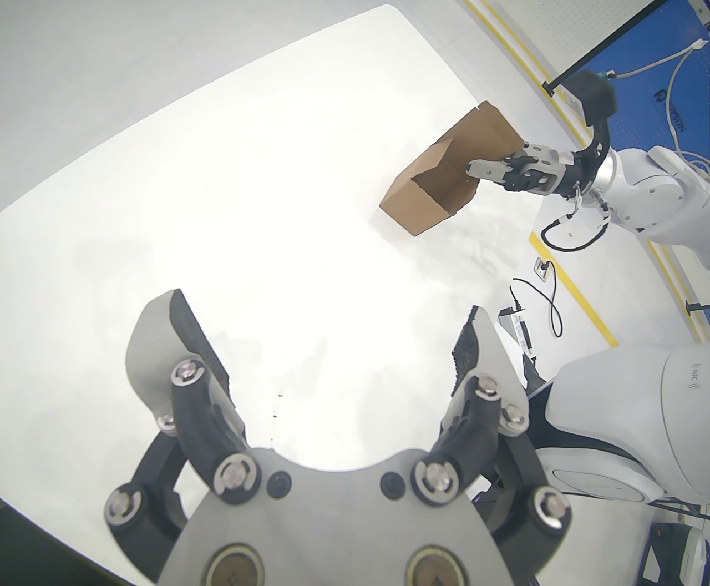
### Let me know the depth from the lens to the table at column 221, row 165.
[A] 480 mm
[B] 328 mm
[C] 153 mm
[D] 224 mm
B

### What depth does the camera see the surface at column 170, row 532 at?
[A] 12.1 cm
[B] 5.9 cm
B

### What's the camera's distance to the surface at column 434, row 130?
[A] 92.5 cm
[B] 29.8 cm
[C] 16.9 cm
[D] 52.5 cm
D

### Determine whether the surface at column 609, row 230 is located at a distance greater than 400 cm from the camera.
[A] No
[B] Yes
A

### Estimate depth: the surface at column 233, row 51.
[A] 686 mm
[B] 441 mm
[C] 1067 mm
C

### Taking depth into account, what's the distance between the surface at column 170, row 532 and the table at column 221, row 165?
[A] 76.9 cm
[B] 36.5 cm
B

